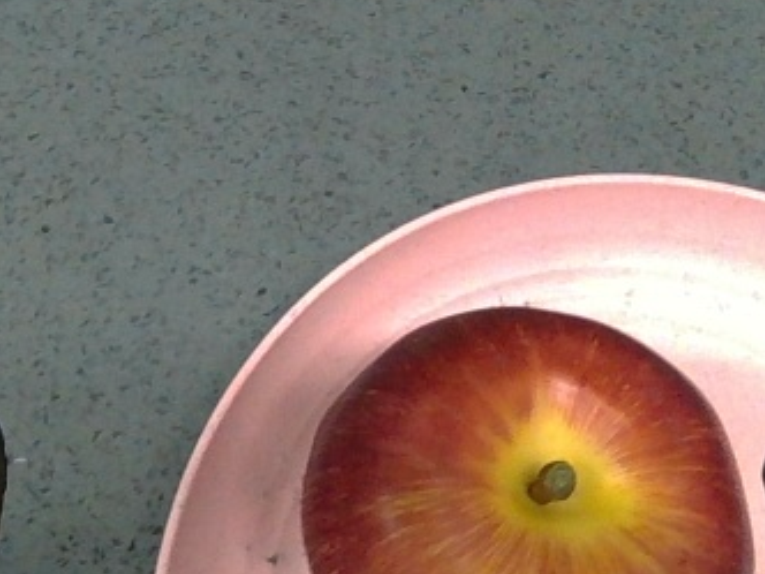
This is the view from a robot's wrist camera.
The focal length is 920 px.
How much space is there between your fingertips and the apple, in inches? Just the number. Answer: 2.0
